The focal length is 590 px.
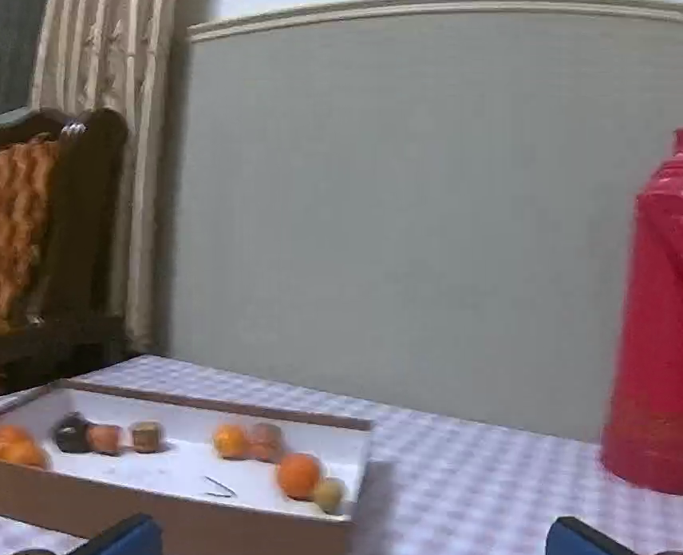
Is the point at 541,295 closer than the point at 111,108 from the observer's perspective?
Yes

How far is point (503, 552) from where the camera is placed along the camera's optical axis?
0.387m

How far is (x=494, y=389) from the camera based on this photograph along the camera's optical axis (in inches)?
29.01

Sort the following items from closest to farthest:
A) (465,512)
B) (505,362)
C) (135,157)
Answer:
1. (465,512)
2. (505,362)
3. (135,157)

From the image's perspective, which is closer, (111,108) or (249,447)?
(249,447)

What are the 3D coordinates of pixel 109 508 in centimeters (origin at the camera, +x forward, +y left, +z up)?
(34.8, 15.4, -14.6)

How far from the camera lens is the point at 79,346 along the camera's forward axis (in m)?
0.839

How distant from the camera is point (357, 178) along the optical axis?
823mm

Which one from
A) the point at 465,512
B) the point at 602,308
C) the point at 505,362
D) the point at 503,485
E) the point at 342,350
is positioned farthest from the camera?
the point at 342,350

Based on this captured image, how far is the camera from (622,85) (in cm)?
66.2

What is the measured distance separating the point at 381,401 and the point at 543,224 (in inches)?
12.76

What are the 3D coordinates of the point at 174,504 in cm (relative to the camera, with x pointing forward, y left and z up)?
(34.1, 10.6, -13.8)

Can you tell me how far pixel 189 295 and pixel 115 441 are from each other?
1.561ft

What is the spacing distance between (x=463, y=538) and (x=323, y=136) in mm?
605

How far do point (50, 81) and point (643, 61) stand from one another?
0.989 m

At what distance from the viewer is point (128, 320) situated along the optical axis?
0.941m

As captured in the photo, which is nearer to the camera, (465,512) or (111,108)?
(465,512)

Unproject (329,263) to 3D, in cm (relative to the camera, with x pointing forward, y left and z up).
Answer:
(84.2, 1.6, 1.9)

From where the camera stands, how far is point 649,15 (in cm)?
64.1

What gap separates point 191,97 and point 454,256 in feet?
1.720

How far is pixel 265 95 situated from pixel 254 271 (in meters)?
0.275

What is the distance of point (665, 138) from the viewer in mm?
640

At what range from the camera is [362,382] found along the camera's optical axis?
82.0 cm
